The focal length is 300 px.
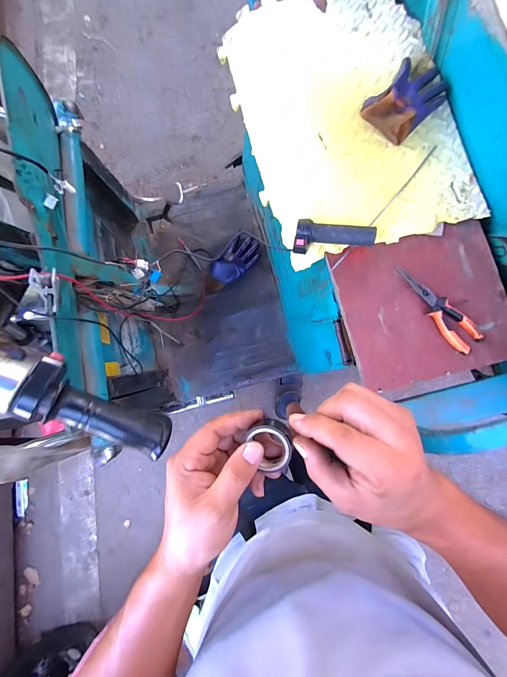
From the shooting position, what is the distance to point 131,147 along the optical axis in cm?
140.2

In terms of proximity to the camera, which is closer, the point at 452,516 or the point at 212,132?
the point at 452,516

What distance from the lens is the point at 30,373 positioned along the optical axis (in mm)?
250

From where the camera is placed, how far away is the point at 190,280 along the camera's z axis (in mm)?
996

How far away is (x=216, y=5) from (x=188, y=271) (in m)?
1.43

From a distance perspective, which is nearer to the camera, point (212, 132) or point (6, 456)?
point (6, 456)

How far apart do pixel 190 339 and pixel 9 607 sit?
4.278ft

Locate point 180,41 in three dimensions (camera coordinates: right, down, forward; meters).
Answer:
(-0.354, -1.431, 1.434)

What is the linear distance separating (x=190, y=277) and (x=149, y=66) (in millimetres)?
1221

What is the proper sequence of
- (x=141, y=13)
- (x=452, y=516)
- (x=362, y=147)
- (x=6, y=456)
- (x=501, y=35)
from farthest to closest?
(x=141, y=13)
(x=362, y=147)
(x=6, y=456)
(x=501, y=35)
(x=452, y=516)

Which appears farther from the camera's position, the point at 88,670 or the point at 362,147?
the point at 362,147

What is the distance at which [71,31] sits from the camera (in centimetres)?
145.1

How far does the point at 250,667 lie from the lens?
232 mm

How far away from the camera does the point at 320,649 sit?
0.22 m

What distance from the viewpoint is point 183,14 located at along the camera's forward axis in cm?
144.1

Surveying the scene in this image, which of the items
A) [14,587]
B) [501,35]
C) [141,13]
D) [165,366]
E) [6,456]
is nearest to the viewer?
[501,35]

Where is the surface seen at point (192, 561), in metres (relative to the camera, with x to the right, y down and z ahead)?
(-0.050, 0.183, 0.244)

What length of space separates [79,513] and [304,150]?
158.0 cm

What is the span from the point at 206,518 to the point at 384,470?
0.473 feet

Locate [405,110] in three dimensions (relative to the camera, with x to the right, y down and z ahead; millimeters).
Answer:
(285, -426, 556)

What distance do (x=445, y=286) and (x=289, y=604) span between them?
577 mm

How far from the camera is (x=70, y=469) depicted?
1.31 metres

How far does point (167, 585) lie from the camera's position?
0.25m
